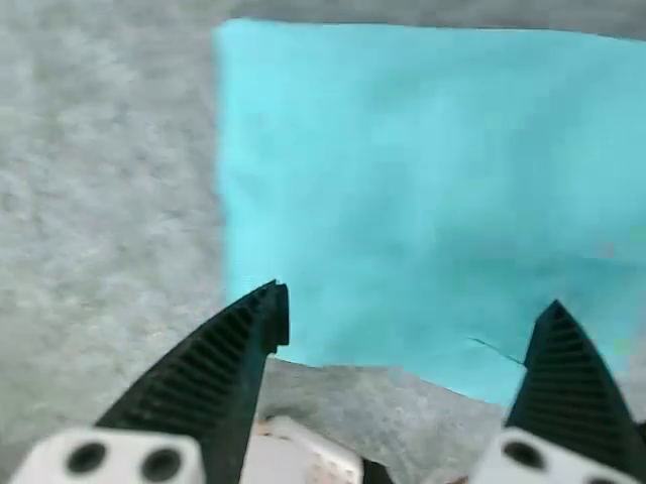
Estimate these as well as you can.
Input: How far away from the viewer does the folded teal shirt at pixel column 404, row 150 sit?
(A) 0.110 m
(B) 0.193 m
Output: (B)
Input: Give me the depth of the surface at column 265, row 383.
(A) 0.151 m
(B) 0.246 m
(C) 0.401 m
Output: (B)
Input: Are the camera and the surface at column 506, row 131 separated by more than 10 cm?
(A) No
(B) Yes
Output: (B)
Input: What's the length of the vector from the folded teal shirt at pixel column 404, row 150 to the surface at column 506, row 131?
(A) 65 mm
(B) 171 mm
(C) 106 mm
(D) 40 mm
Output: (D)
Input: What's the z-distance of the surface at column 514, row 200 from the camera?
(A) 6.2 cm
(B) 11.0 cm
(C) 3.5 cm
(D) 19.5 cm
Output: (D)
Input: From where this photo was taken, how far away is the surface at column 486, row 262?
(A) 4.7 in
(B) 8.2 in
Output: (B)
